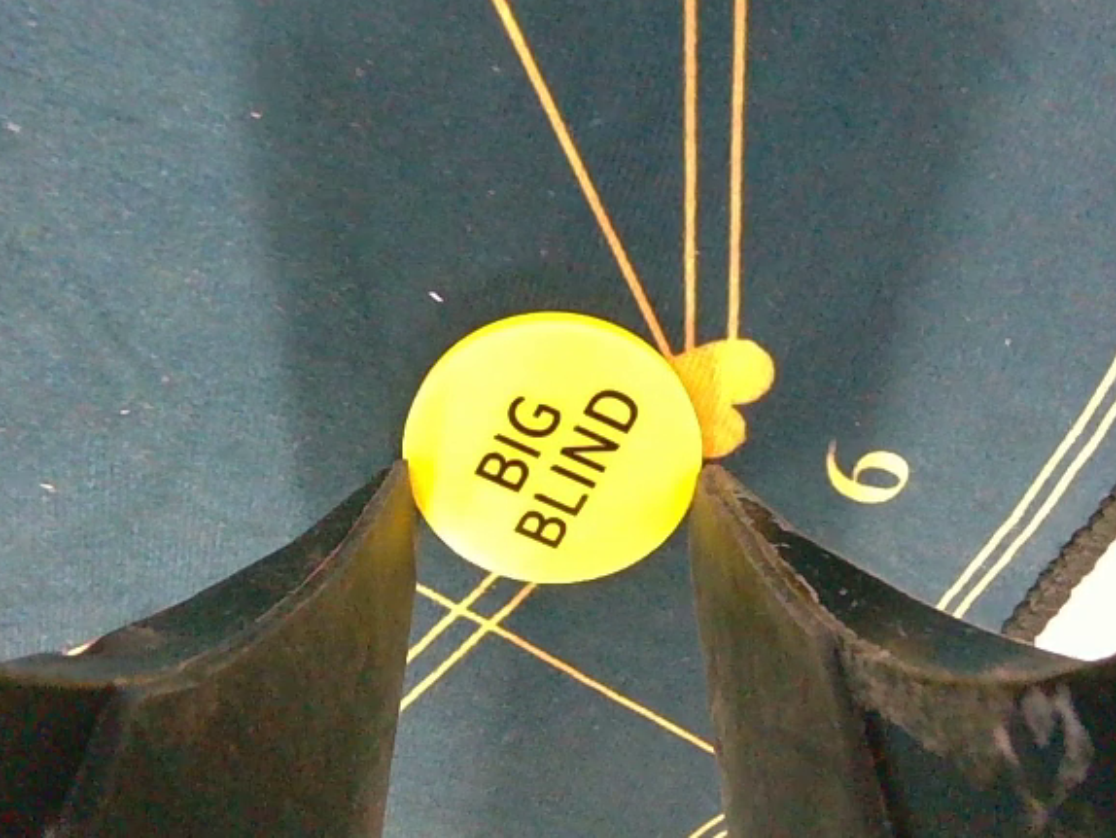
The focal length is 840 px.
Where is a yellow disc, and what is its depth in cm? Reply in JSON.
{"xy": [553, 424], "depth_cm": 13.8}
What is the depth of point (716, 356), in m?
0.141
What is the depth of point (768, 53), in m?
0.121
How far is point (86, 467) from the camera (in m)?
0.148
